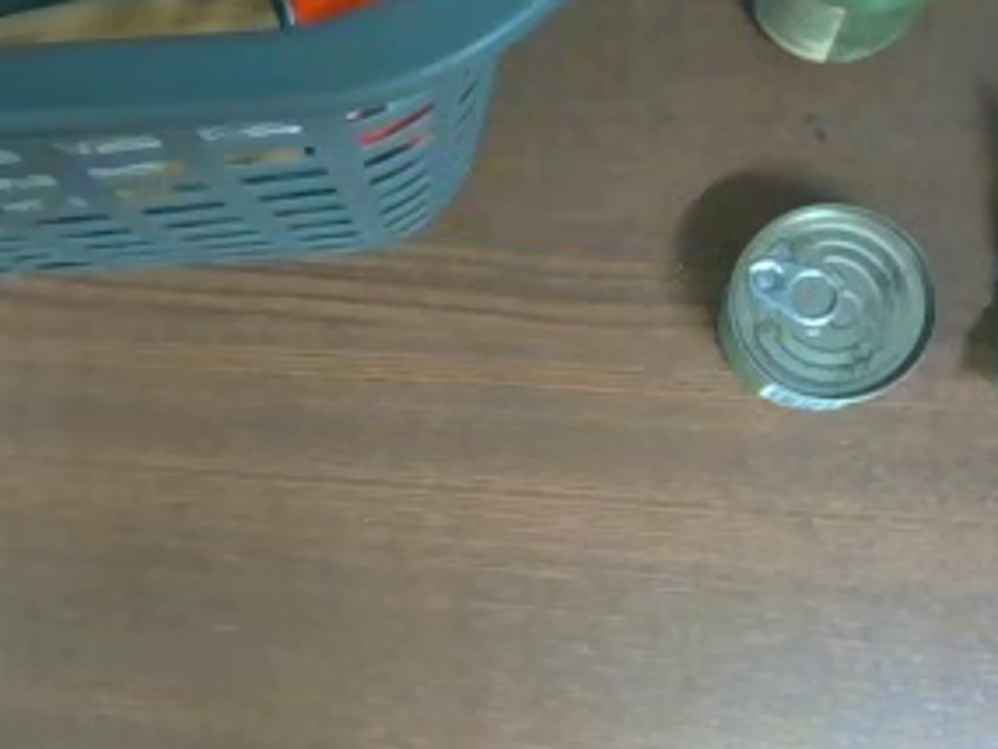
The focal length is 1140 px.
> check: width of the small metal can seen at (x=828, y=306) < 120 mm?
yes
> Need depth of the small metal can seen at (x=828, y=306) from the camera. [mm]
429 mm
